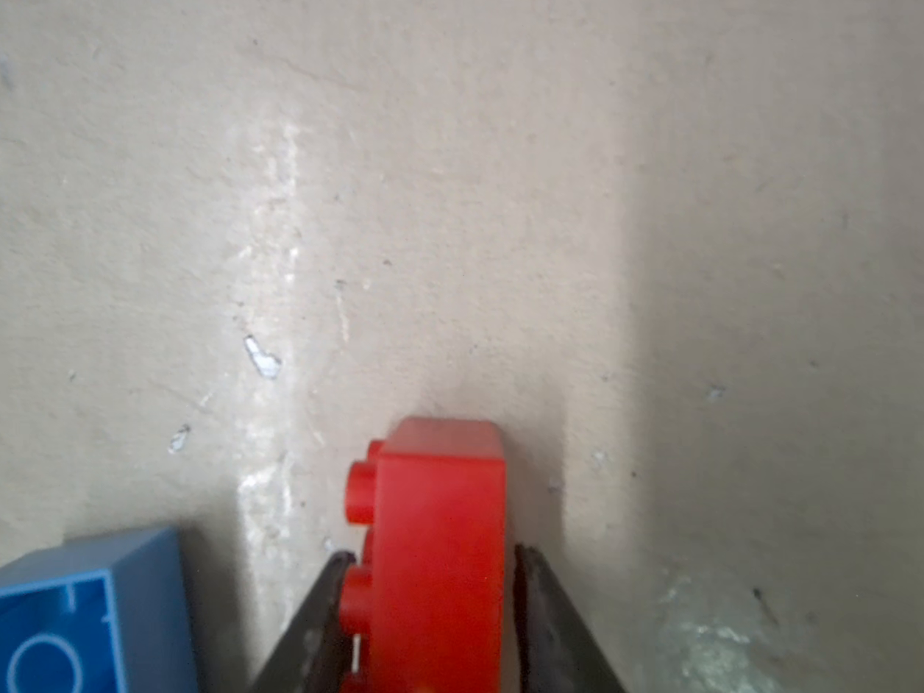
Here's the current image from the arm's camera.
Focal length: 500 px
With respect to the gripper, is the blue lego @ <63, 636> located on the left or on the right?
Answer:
left
